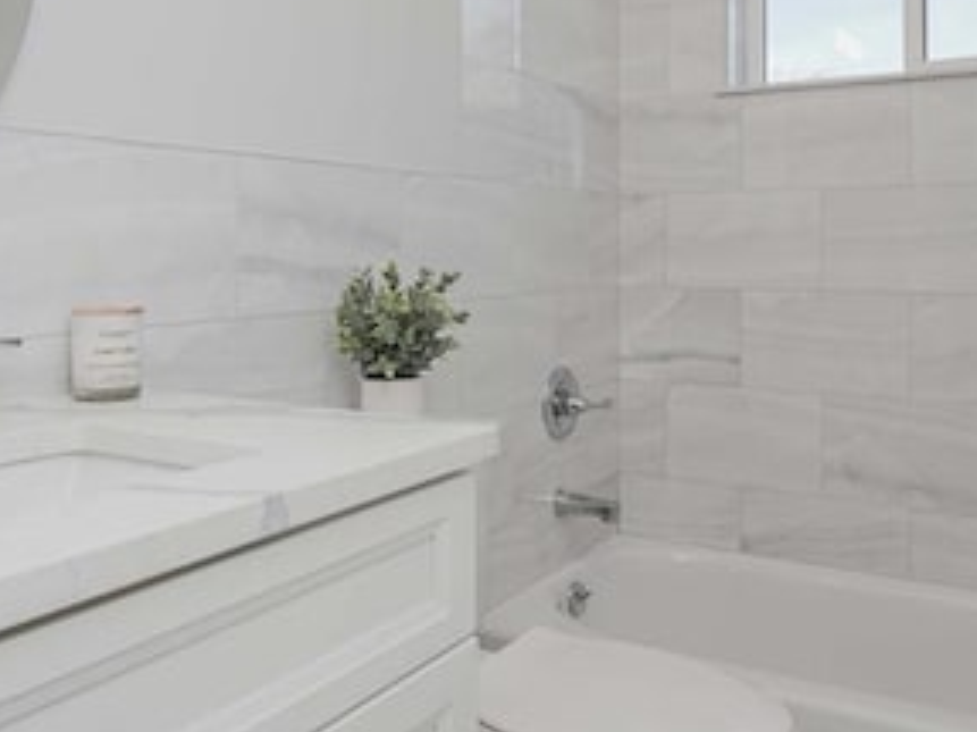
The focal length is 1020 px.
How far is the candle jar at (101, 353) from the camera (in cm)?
119.4
